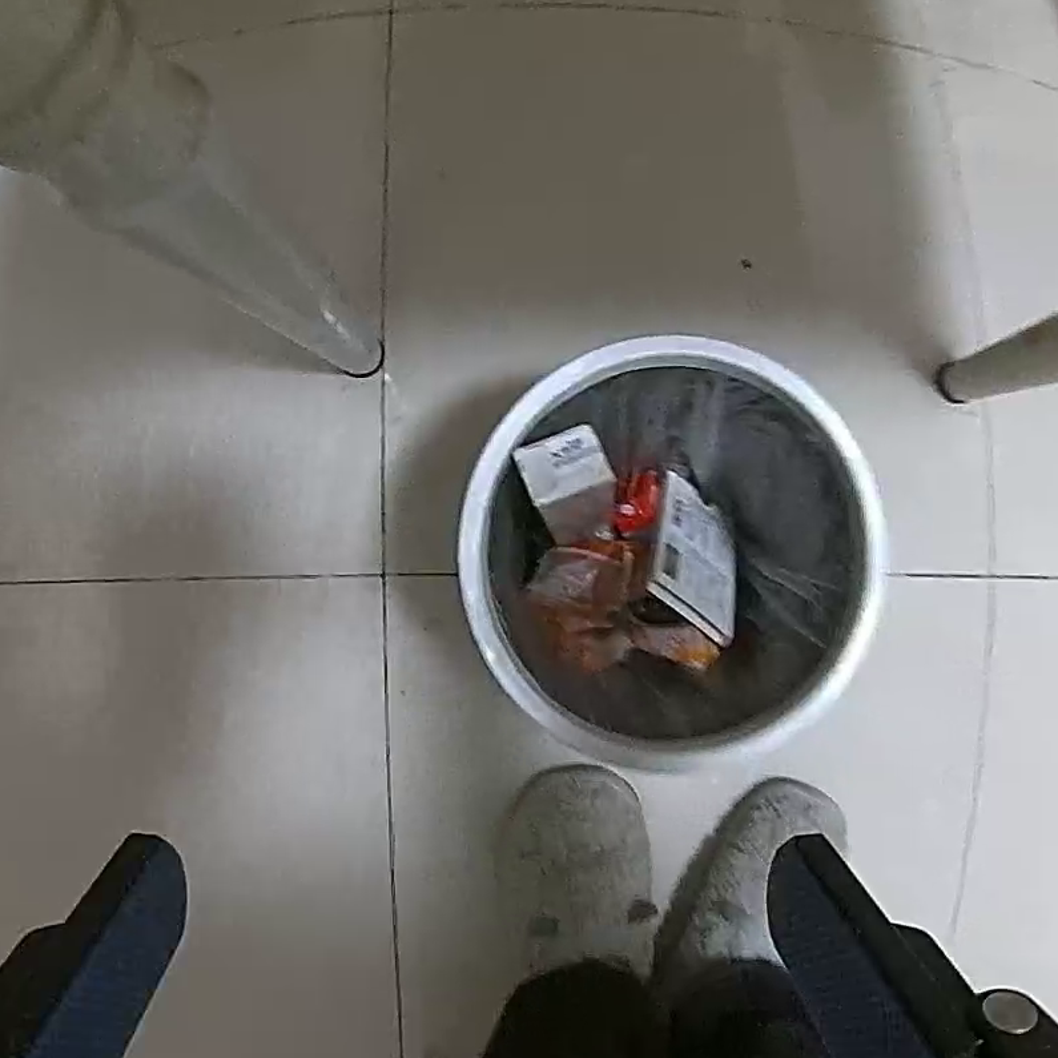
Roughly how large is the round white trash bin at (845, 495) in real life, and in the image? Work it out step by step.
Real size: about 24.5 cm
Opposite edges: (630, 341), (709, 761)
Size in pixels = sqrt((709 - 630)^2 + (761 - 341)^2) = 427 px
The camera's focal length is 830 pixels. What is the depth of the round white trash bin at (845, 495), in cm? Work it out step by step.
Depth = focal length * real size / size in pixels = 830 * 24.5 / 427 = 47.6 cm
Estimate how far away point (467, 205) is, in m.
0.691
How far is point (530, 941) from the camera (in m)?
0.679
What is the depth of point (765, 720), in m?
0.459
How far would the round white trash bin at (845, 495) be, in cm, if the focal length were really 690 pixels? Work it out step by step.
Depth = focal length * real size / size in pixels = 690 * 24.5 / 427 = 39.6 cm
